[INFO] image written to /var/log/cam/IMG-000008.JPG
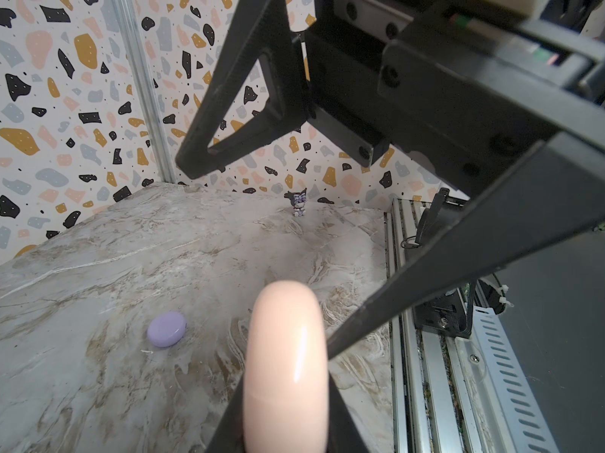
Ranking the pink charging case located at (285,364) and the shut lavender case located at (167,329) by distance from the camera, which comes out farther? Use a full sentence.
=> From the camera's viewpoint, the farther of the pink charging case located at (285,364) and the shut lavender case located at (167,329) is the shut lavender case.
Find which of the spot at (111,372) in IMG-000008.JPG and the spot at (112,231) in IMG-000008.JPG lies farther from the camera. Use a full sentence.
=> In terms of distance to the camera, between the spot at (111,372) in IMG-000008.JPG and the spot at (112,231) in IMG-000008.JPG the larger belongs to the spot at (112,231) in IMG-000008.JPG.
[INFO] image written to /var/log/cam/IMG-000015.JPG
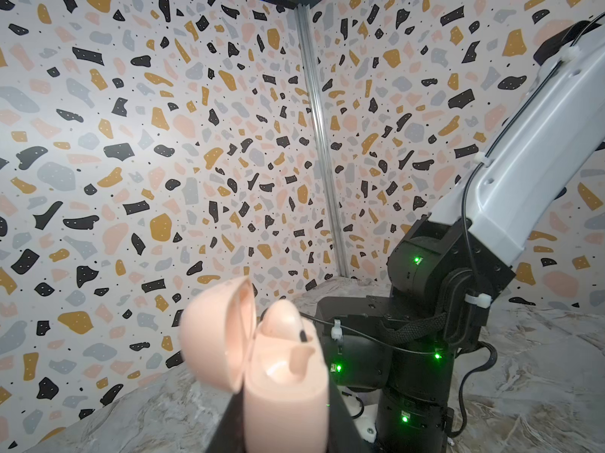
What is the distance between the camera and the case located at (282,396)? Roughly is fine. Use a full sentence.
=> The z-distance from the camera to the case located at (282,396) is 64 millimetres.
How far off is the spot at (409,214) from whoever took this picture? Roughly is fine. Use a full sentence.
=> From the viewpoint of this photo, the spot at (409,214) is 852 millimetres away.
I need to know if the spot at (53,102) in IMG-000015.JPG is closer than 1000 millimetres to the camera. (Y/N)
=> Y
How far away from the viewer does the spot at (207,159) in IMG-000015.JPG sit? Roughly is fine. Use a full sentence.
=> The spot at (207,159) in IMG-000015.JPG appears at a camera distance of 707 millimetres.
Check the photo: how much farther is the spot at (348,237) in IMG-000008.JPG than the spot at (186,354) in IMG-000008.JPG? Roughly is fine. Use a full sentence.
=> Along the depth axis, the spot at (348,237) in IMG-000008.JPG lies beyond the spot at (186,354) in IMG-000008.JPG by 247 millimetres.
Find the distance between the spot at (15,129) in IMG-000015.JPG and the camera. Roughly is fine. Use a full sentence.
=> The estimated depth of the spot at (15,129) in IMG-000015.JPG from the camera is 449 millimetres.
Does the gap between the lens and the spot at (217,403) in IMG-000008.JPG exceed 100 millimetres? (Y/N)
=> Y
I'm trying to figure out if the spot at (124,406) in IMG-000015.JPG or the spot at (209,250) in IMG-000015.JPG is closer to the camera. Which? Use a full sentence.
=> Out of the spot at (124,406) in IMG-000015.JPG and the spot at (209,250) in IMG-000015.JPG, closest to the camera is the spot at (124,406) in IMG-000015.JPG.
